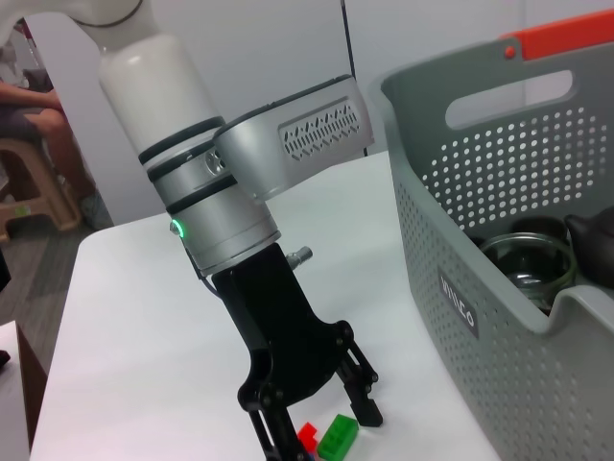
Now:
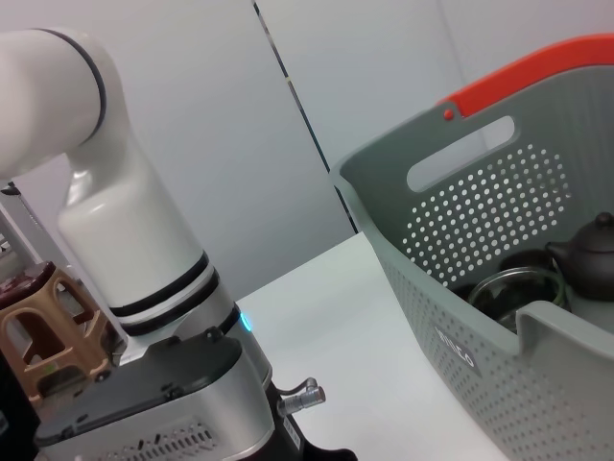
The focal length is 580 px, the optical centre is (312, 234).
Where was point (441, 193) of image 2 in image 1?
[476, 136]
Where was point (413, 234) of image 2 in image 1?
[435, 173]
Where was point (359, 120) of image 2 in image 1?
[401, 35]
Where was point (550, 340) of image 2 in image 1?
[582, 327]
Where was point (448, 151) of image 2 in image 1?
[483, 92]
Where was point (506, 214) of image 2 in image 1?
[534, 175]
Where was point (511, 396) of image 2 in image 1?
[508, 366]
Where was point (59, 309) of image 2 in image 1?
[40, 157]
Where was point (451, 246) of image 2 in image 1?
[469, 194]
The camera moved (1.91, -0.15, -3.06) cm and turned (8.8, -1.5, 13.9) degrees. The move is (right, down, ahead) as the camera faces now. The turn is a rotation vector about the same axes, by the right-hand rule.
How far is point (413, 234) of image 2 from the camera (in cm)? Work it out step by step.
Same point in image 1: (435, 173)
Lens distortion: small
Without the rotation = (435, 173) rotated by (-8.8, 1.5, -13.9) degrees = (442, 232)
Disparity in x = 442 - 413 = 29 px
Pixels from centre = 442 - 312 = 130 px
Depth = (focal length * move right - pixels from centre * move ahead) / disparity = (580 * 1.91 - 130 * (-3.06)) / 29 = (1107.8 - (-397.8)) / 29 = 1505.6 / 29 = 51.9 cm
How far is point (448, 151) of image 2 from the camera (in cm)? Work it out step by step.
Same point in image 1: (483, 92)
Lens distortion: small
Without the rotation = (483, 92) rotated by (-8.8, 1.5, -13.9) degrees = (466, 145)
Disparity in x = 466 - 448 = 18 px
Pixels from centre = 466 - 312 = 154 px
Depth = (focal length * move right - pixels from centre * move ahead) / disparity = (580 * 1.91 - 154 * (-3.06)) / 18 = (1107.8 - (-471.24)) / 18 = 1579.04 / 18 = 87.7 cm
